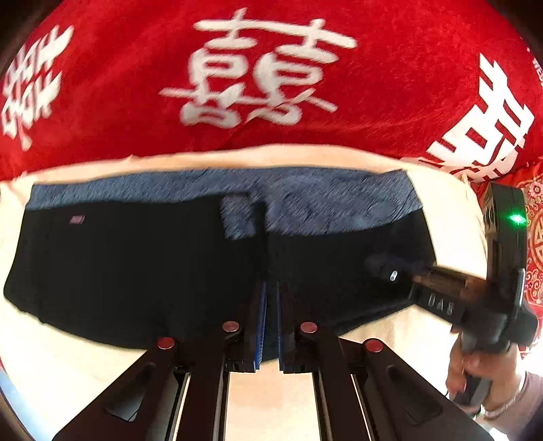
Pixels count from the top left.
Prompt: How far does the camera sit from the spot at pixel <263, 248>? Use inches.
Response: 9.2

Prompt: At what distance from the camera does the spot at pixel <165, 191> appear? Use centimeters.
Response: 23.7

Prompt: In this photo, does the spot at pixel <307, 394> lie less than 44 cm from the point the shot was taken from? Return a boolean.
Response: True

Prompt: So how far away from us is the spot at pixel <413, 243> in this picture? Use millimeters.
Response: 225

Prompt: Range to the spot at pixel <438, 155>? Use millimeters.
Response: 276

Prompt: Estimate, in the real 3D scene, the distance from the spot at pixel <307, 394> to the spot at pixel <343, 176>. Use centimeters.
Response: 29.2

